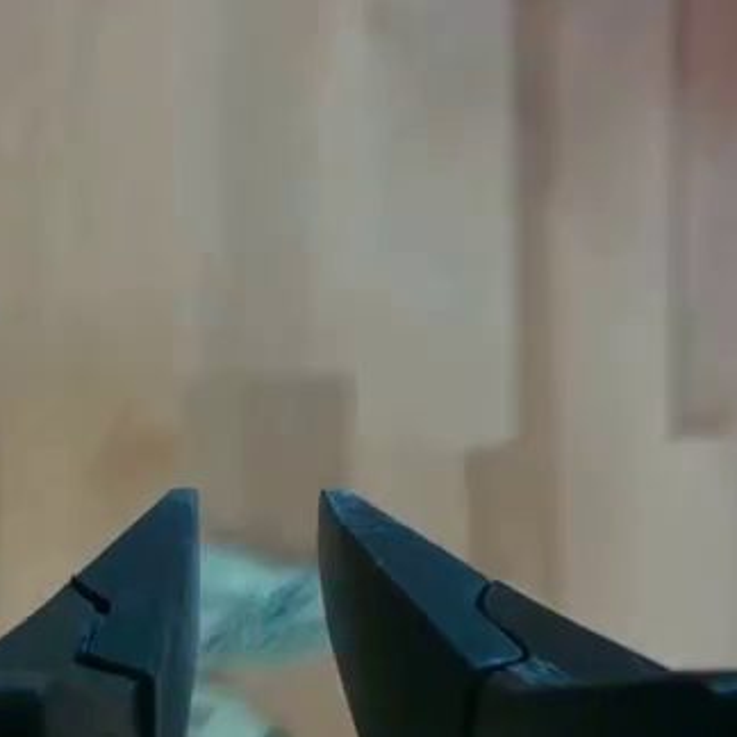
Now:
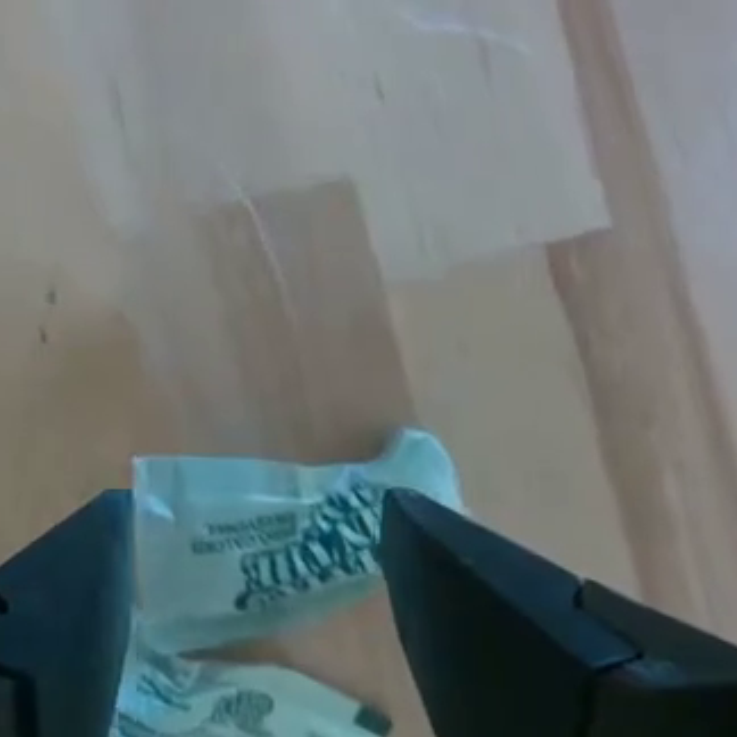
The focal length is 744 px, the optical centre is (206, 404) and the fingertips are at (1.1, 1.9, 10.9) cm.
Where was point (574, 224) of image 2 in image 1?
[491, 433]
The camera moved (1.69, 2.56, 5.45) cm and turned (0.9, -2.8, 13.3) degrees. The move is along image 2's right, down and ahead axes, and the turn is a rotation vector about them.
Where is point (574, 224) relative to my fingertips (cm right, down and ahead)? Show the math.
Match in image 1: (491, 433)
Lens distortion: small
With the camera's turn undone = (491, 433) rotated by (-0.9, 2.8, -13.3) degrees = (534, 373)
Disparity in y = 373 − 224 = 149 px
Pixels from centre = 373 − 404 = -31 px
Depth = (focal length × move down − pixels from centre × move ahead) ÷ disparity = (744 × 2.56 − (-31) × 5.45) ÷ 149 = (1904.64 − (-168.95)) ÷ 149 = 2073.59 ÷ 149 = 13.9 cm
Right of the camera = (x − centre x) × depth ÷ focal length = (574 − 206) × 13.9 ÷ 744 = 6.9 cm
Down from the camera = (y − centre y) × depth ÷ focal length = (224 − 404) × 13.9 ÷ 744 = -3.4 cm
From the fingertips = (right, down, depth) − fingertips = (6.9, -3.4, 13.9) − (1.1, 1.9, 10.9) = (5.8, -5.3, 3.0) cm
Between the fingers? no
